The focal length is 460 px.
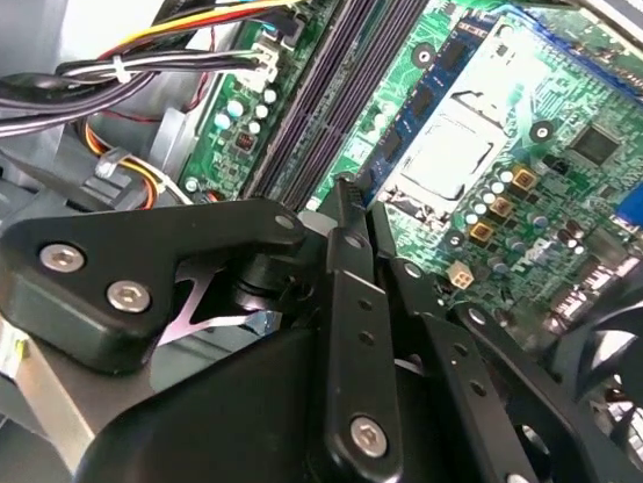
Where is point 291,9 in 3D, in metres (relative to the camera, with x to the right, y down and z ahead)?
(-0.013, -0.100, 0.197)

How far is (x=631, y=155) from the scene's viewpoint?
0.24m

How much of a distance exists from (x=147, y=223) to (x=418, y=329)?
6.3cm

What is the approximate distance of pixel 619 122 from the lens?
0.774 feet

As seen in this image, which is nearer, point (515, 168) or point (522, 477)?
point (522, 477)

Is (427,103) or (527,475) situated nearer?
(527,475)

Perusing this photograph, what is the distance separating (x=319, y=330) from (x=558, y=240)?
0.23 meters

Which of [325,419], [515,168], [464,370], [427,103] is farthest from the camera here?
[515,168]

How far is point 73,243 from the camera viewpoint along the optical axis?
7.8cm

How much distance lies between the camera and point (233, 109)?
227 millimetres

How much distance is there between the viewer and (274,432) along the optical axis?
0.223ft

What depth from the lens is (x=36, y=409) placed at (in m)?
0.07

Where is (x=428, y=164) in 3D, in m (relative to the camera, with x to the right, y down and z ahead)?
(0.056, -0.041, 0.243)

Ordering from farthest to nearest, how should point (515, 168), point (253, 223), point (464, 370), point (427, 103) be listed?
1. point (515, 168)
2. point (427, 103)
3. point (253, 223)
4. point (464, 370)

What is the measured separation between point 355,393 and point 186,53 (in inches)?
6.03

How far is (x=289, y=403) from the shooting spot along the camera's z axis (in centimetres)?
7.4

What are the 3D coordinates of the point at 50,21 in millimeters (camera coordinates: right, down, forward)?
(-140, -114, 235)

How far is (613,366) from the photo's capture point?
214 millimetres

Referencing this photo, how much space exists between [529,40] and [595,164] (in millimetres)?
78

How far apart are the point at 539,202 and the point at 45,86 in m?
0.25

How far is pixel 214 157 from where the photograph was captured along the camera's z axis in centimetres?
24.9

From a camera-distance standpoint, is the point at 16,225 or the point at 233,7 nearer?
the point at 16,225

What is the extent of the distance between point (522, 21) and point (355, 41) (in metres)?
0.07
